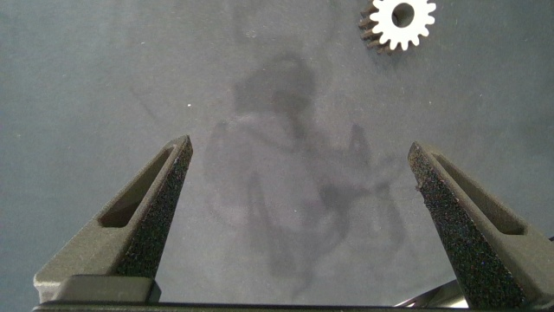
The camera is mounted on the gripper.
Would you say the surface at (399, 151) lies more than 0.1 m from where the camera is? Yes or no?
Answer:
Yes
the surface at (455, 253) further from lens than the surface at (474, 78)
Yes or no?
Answer:
No
The surface at (224, 63) is how far from the camera? A rough figure will do. Tell me briefly.
Answer:
Close to 0.21 m.
The surface at (193, 259): more than 0.2 m from the lens or not? Yes or no?
Answer:
Yes
From the camera, how far is the surface at (274, 89)? A rough figure will do. Tell me briefly.
Answer:
0.21 m.
